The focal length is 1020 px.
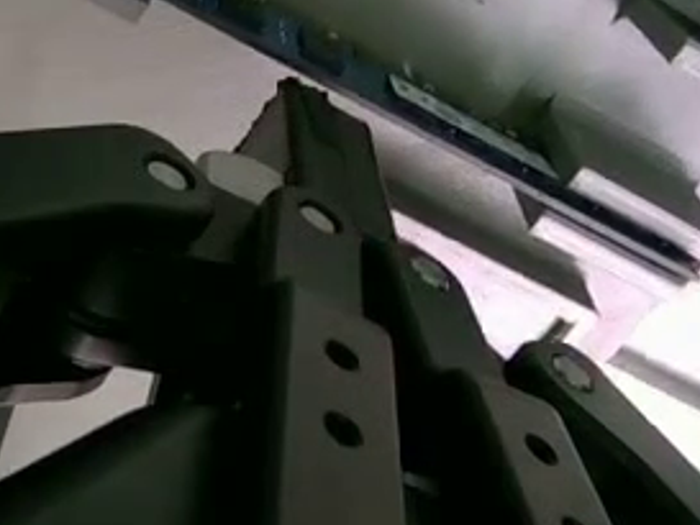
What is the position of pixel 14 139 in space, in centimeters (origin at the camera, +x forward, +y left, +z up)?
(10.7, 3.7, 1.3)

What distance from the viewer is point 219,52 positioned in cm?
18.1

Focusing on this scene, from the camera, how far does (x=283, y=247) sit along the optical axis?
4.46 inches

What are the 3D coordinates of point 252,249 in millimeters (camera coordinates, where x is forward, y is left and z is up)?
(120, 12, 2)

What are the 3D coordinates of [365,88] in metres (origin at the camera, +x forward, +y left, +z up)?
(0.164, -0.002, 0.028)

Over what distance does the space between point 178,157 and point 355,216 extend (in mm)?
26

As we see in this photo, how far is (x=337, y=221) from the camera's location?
12.7cm

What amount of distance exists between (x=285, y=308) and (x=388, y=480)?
0.021m

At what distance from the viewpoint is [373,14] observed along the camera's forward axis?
0.587 feet

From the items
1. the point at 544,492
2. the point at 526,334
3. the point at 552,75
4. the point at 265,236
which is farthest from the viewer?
the point at 526,334

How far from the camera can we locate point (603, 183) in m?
0.174

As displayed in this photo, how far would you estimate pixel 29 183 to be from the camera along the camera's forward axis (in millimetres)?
102

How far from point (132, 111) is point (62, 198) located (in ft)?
0.287

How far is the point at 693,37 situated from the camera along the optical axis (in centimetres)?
16.3

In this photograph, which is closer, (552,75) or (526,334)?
(552,75)

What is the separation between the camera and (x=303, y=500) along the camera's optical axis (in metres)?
0.077

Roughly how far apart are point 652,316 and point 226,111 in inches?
4.13

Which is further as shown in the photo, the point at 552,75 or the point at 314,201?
the point at 552,75

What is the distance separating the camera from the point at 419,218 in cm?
19.3

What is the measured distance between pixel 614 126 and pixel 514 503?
0.119 m

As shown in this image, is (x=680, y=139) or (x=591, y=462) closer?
(x=591, y=462)

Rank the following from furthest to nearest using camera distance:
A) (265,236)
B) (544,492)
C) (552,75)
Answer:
(552,75), (265,236), (544,492)
